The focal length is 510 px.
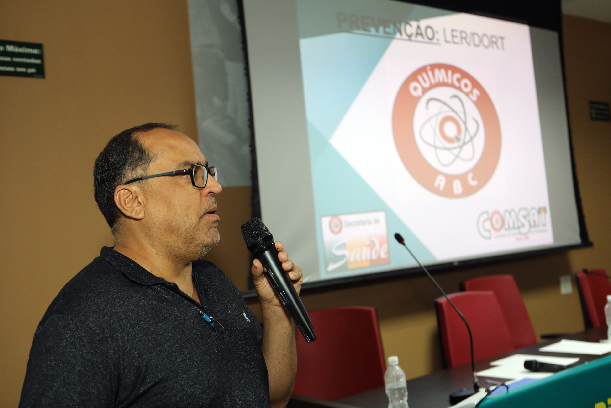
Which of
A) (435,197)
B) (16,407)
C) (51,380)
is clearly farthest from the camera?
(435,197)

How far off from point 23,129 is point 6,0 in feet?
1.95

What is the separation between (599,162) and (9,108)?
197 inches

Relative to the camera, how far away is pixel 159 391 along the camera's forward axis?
112 cm

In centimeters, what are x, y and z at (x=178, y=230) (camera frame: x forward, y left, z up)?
(131, 33, -7)

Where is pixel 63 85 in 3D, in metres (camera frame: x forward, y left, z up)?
(2.48, 1.18, 0.57)

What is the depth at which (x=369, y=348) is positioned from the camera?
2.59 meters

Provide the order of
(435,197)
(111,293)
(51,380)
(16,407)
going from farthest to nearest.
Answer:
(435,197) → (16,407) → (111,293) → (51,380)

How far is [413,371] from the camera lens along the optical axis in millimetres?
3469

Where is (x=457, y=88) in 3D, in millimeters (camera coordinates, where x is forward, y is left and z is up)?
(3578, -1063, 807)

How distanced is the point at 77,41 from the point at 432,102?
7.21 feet

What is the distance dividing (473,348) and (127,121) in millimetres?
2228

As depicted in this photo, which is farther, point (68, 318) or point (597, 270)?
point (597, 270)

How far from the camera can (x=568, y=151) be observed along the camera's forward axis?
4.17 metres

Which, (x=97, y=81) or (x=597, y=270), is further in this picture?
(x=597, y=270)

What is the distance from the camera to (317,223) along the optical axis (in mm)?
2865

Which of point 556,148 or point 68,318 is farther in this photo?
point 556,148

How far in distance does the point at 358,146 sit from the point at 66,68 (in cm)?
163

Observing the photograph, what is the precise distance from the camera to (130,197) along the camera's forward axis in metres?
1.32

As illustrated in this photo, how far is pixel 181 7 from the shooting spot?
286 cm

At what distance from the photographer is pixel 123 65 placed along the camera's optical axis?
2650mm

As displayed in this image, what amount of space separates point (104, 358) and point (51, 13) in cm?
204

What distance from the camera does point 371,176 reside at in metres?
3.11
